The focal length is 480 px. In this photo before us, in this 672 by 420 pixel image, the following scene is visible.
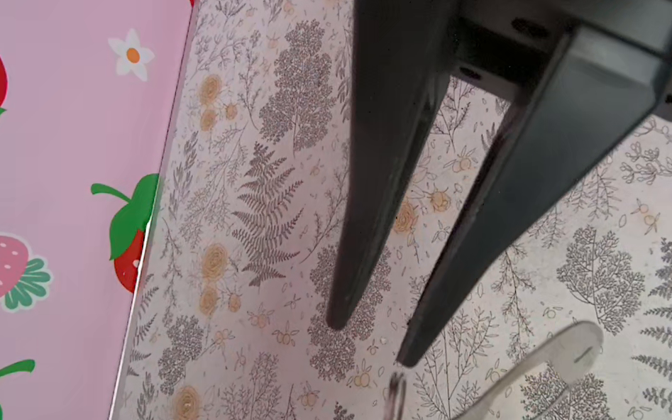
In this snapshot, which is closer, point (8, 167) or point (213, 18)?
point (8, 167)

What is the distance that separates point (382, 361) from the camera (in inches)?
16.83

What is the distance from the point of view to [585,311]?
13.59 inches

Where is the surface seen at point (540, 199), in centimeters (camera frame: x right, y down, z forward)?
(4.2, -0.2, 9.3)

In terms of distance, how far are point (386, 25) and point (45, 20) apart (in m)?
0.61

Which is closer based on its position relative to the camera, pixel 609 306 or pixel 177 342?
pixel 609 306

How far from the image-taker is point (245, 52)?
61.7cm

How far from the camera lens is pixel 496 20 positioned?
95 mm

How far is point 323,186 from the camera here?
1.656 feet

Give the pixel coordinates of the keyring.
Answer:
(502, 411)

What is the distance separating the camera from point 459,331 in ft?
1.30

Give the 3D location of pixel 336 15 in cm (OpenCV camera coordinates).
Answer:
(0.2, -21.1, 54.6)

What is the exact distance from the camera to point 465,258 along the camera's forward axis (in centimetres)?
10.2

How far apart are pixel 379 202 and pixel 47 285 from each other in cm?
58.3

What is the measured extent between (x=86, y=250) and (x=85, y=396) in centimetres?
16.4

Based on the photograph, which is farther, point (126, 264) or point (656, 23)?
point (126, 264)

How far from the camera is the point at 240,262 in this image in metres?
0.55

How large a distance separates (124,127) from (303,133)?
26.3 cm
